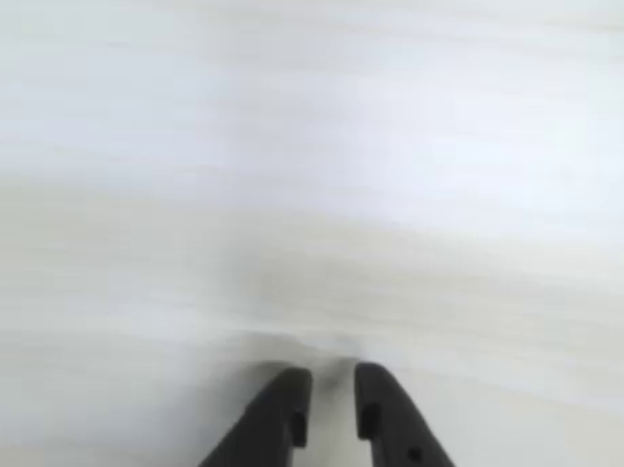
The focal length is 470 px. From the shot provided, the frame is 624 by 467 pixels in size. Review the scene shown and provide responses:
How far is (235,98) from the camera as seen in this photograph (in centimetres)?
13.1

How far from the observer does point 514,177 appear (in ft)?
0.459

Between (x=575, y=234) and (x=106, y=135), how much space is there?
135 millimetres

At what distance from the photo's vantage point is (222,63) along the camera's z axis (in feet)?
0.429

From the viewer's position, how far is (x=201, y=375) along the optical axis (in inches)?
5.23

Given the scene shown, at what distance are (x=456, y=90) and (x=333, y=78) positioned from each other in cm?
3.4

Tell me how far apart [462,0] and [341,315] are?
0.309 feet

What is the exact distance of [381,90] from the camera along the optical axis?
135mm

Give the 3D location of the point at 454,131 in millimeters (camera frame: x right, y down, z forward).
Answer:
(40, -29, 138)

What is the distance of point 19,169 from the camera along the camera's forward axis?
126mm

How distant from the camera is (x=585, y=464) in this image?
145 mm

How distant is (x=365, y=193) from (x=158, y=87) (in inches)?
2.58

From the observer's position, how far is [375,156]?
0.136m

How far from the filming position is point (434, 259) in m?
0.138

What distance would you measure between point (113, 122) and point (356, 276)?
0.267ft

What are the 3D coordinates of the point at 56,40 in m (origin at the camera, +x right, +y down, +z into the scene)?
(-0.071, -0.054, 0.126)

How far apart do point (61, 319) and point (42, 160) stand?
1.79 inches

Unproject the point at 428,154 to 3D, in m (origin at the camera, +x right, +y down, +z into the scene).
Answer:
(0.033, -0.022, 0.137)
